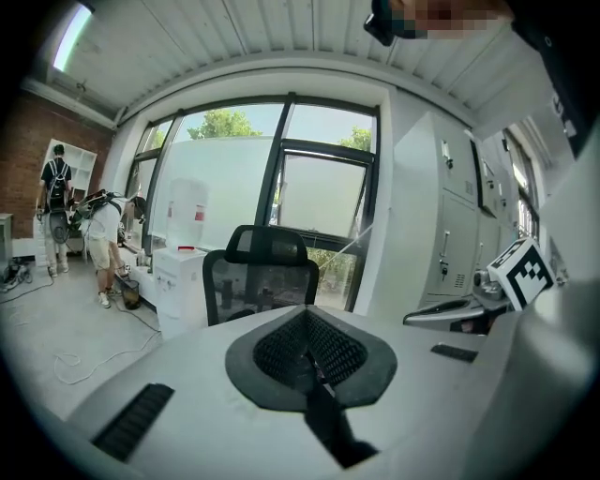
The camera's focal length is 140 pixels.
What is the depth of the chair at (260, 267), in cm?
58.9
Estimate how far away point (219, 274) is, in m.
0.51
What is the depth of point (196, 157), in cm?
123.5
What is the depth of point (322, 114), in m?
1.16
